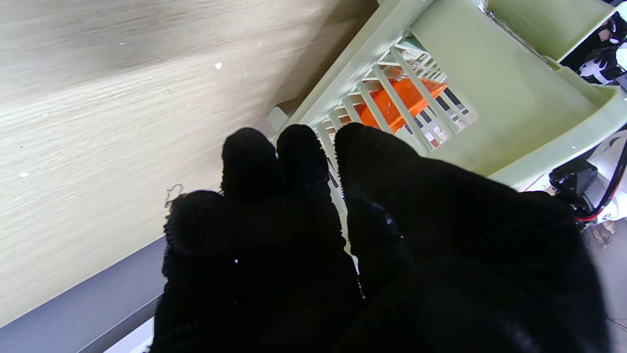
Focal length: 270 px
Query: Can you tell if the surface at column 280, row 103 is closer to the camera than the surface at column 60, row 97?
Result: no
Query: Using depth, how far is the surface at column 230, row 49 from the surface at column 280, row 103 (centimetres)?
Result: 12.6 cm
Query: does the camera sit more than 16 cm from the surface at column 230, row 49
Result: yes
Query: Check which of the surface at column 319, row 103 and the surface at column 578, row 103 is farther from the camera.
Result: the surface at column 319, row 103
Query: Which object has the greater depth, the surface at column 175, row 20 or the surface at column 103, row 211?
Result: the surface at column 103, row 211
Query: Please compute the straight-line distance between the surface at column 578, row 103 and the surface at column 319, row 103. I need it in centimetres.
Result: 18.0 cm
